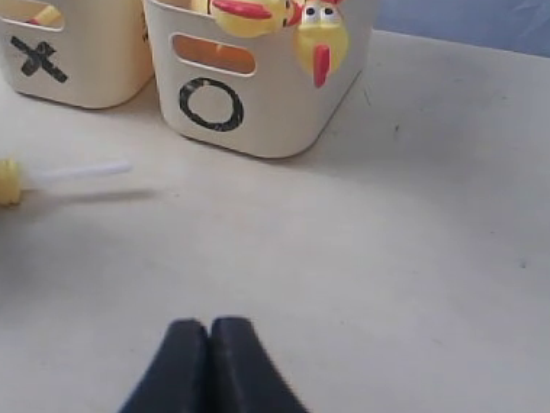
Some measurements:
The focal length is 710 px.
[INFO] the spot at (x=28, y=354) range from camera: 49.4 centimeters
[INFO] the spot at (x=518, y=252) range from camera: 57.8 centimeters
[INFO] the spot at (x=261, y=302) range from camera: 53.5 centimeters
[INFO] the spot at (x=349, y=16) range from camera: 61.3 centimeters
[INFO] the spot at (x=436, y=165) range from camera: 65.5 centimeters
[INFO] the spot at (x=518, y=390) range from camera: 48.8 centimeters
